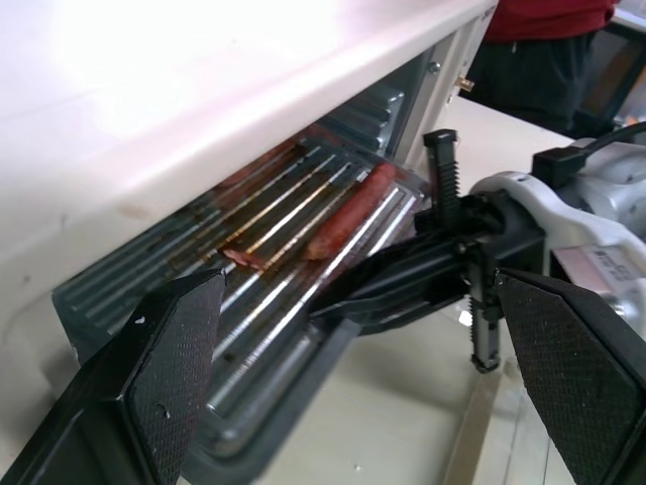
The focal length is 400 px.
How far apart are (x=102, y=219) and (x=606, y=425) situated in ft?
0.30

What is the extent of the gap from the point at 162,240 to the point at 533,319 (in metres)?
0.18

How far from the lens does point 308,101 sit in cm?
11.3

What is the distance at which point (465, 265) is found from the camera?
16.7 cm

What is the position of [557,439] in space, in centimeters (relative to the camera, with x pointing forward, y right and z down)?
(7.5, 4.5, 3.7)

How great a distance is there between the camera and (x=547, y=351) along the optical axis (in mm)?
80

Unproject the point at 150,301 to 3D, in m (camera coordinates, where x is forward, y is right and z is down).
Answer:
(0.079, -0.034, 0.012)

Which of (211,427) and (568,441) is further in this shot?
(211,427)

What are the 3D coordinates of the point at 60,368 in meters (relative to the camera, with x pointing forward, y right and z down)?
(0.079, -0.053, 0.025)

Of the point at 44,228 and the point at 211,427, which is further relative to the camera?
the point at 211,427

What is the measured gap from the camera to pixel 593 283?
12.3cm

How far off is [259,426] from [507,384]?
200 mm

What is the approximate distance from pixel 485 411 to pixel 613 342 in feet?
0.71

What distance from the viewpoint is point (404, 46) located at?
154mm

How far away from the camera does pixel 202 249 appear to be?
20.6 cm

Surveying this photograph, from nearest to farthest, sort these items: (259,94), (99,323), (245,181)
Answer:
(259,94), (99,323), (245,181)

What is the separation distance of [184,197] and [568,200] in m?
0.18

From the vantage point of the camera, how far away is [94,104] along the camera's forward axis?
85 millimetres

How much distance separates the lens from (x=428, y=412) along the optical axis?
0.803 feet

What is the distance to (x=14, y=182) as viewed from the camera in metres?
0.07

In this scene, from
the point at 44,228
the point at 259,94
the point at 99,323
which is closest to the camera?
the point at 44,228

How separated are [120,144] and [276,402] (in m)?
0.10

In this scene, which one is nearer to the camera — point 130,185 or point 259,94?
point 130,185
